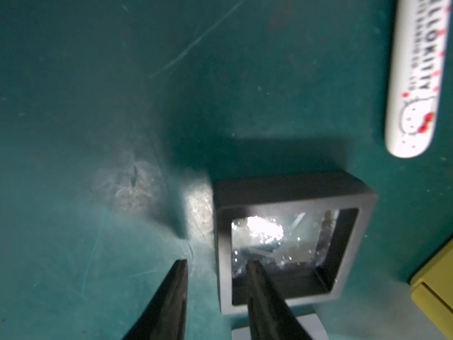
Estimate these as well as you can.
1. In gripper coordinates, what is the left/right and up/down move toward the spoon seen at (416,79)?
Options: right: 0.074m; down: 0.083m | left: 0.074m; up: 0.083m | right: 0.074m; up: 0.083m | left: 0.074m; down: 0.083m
right: 0.074m; up: 0.083m
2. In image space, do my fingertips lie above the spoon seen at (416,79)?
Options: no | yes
no
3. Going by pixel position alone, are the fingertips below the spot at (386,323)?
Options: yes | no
no
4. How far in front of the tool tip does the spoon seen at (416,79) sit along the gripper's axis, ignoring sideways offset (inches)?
0.6in
